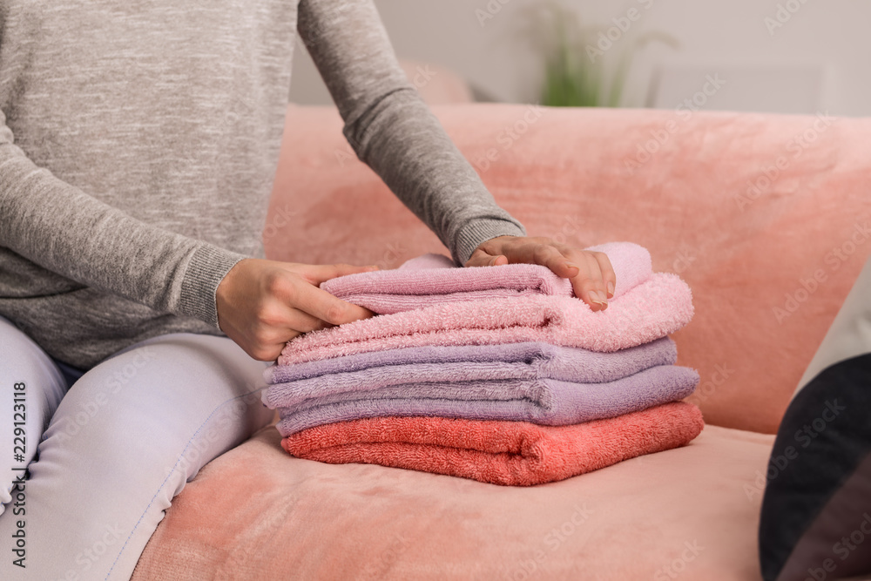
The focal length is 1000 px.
### Which one is closer to the lens, the surface at (14, 314) or the stack of folded towel at (490, 371), in this image?
The stack of folded towel at (490, 371).

### Of the surface at (164, 144) and the lavender towel at (500, 400), which lies nearer to the camera?
The lavender towel at (500, 400).

### Say the depth of the light pink towel at (511, 322). Give it in cm. Roughly is fine.
~87 centimetres.

### Give me the range from the camera to the coral towel at (497, 443). Give it in cm. Roughly is fine.
~84 centimetres.

